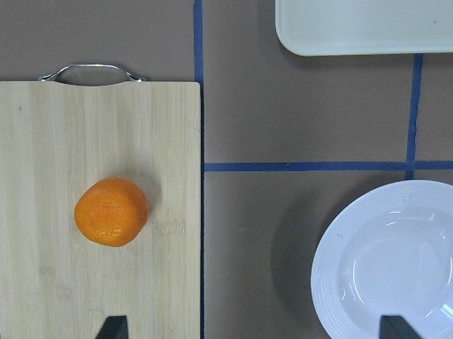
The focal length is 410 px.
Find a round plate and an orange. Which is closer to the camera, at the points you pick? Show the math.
Round plate: pixel (405, 252), depth: about 48.4 cm
Orange: pixel (111, 212), depth: about 40.7 cm
Depths: 40.7 < 48.4
Answer: orange
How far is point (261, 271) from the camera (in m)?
0.496
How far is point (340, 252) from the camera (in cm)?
46.0
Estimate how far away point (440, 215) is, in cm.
45.7
